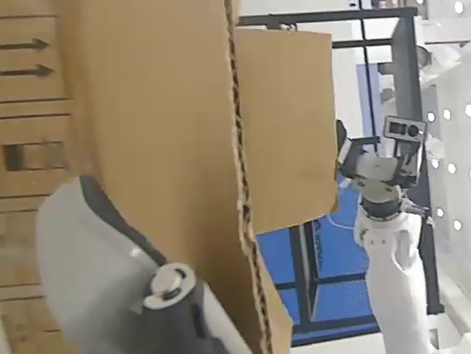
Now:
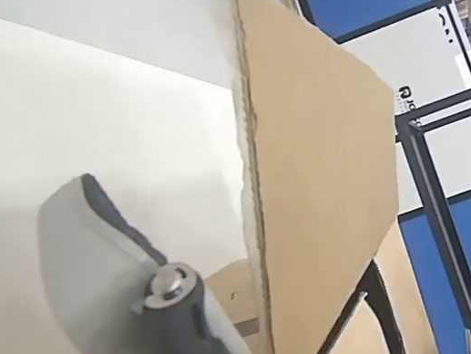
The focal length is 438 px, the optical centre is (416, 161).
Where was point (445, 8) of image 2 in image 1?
out of view
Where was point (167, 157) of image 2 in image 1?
out of view
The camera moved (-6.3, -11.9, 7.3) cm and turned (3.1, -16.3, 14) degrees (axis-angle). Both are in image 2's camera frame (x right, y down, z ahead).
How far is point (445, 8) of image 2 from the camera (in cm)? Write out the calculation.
Same point in image 1: out of view, so can't triangulate
Depth: about 299.3 cm
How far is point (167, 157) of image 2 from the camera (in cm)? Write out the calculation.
Same point in image 1: out of view, so can't triangulate
Depth: about 35.3 cm
